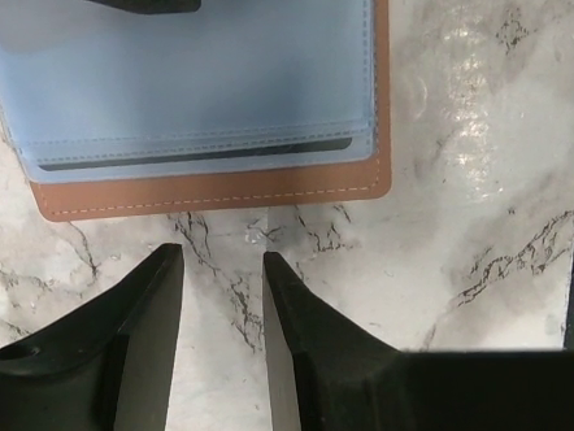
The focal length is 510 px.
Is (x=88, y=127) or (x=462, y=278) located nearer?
(x=88, y=127)

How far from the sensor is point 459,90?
0.434ft

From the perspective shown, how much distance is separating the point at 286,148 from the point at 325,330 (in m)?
0.053

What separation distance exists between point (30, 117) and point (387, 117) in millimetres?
93

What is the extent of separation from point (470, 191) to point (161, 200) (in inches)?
3.46

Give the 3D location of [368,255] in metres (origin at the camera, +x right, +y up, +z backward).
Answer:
(0.024, -0.012, -0.158)

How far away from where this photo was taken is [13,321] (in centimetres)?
17.8

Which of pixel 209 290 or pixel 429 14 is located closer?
pixel 429 14

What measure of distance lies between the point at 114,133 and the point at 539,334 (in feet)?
0.472

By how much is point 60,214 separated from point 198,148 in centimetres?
5.8

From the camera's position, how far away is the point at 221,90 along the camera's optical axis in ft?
0.394

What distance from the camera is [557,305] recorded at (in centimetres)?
16.4

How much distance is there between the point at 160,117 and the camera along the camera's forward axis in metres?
0.123

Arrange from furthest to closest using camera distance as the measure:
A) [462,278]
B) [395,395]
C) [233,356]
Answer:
[233,356] > [462,278] > [395,395]

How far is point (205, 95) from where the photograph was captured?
4.75 inches

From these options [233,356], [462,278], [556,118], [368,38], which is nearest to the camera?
[368,38]

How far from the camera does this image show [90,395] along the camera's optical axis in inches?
2.36

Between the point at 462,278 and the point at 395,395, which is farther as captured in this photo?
the point at 462,278

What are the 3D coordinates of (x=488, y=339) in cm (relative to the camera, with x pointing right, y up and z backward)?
(6.5, -4.0, -17.2)

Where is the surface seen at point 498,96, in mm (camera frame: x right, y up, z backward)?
(53, 30, -133)

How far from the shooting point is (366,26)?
11.3 cm

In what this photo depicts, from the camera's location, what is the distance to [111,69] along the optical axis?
0.118m

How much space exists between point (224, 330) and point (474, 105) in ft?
0.346
